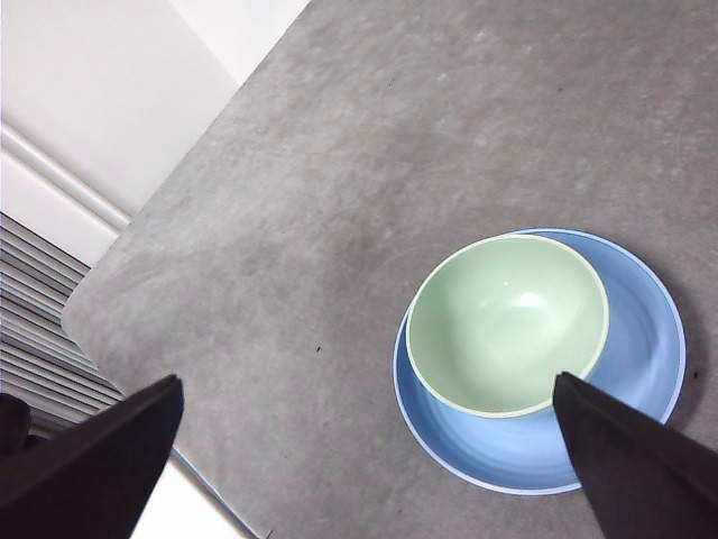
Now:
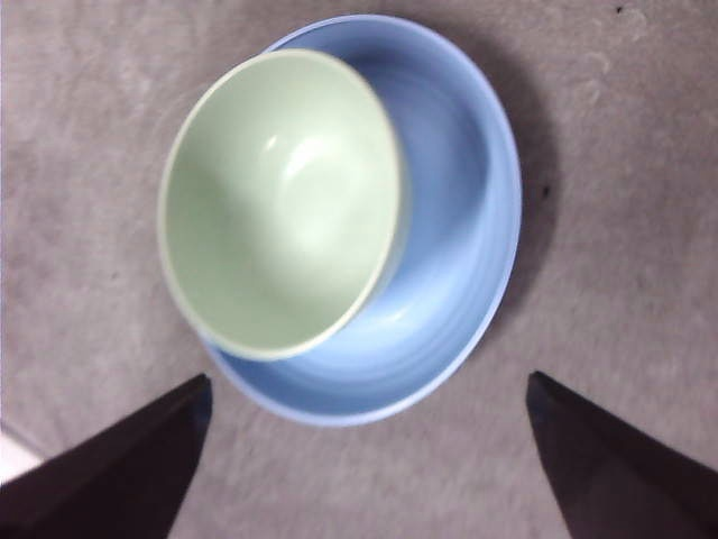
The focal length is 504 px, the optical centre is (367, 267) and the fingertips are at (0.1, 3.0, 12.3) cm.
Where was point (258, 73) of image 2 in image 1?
[511, 242]
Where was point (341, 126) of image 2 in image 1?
[555, 291]
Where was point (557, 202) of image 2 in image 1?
[703, 384]
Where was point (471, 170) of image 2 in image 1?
[641, 346]
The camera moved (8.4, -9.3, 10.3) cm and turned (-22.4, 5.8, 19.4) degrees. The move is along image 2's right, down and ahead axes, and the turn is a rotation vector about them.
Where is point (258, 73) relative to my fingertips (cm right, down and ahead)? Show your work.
In image 1: (511, 242)
Lens distortion: small
Without the rotation = (511, 242) rotated by (22.4, -5.8, -19.4) degrees = (418, -8)
Disparity in x = 418 - 258 = 160 px
Pixels from centre = 418 - 367 = 51 px
Depth = (focal length * move right - pixels from centre * move ahead) / disparity = (504 * 8.4 - 51 * 10.3) / 160 = (4233.6 - 525.3) / 160 = 3708.3 / 160 = 23.2 cm
Right of the camera = (x - centre x) * depth / focal length = (258 - 367) * 23.2 / 504 = -5.0 cm
Down from the camera = (y - centre y) * depth / focal length = (73 - 267) * 23.2 / 504 = -8.9 cm
Offset = (right, down, depth) - fingertips = (-5.0, -8.9, 23.2) - (0.1, 3.0, 12.3) = (-5.1, -11.9, 10.9) cm
If I closed now, would that point be between the fingertips? no
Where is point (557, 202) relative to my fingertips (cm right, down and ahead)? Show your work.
In image 1: (703, 384)
Lens distortion: small
Without the rotation = (703, 384) rotated by (22.4, -5.8, -19.4) degrees = (628, 80)
Disparity in y = 80 - 202 = -122 px
Pixels from centre = 80 - 267 = -187 px
Depth = (focal length * move down - pixels from centre * move ahead) / disparity = (504 * (-9.3) - (-187) * 10.3) / (-122) = (-4687.2 - (-1926.1)) / (-122) = -2761.1 / (-122) = 22.6 cm
Right of the camera = (x - centre x) * depth / focal length = (557 - 367) * 22.6 / 504 = 8.5 cm
Down from the camera = (y - centre y) * depth / focal length = (202 - 267) * 22.6 / 504 = -2.9 cm
Offset = (right, down, depth) - fingertips = (8.5, -2.9, 22.6) - (0.1, 3.0, 12.3) = (8.4, -5.9, 10.3) cm
If I closed now, would that point be between the fingertips? no
